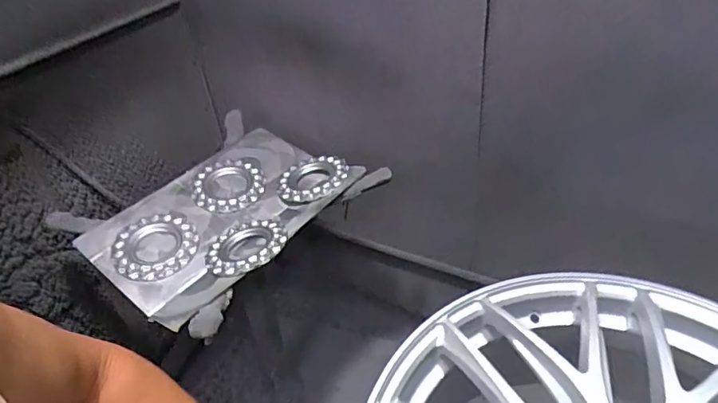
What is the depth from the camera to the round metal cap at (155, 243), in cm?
100.6
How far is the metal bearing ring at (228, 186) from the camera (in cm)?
112.8
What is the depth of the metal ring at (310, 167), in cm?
111.5
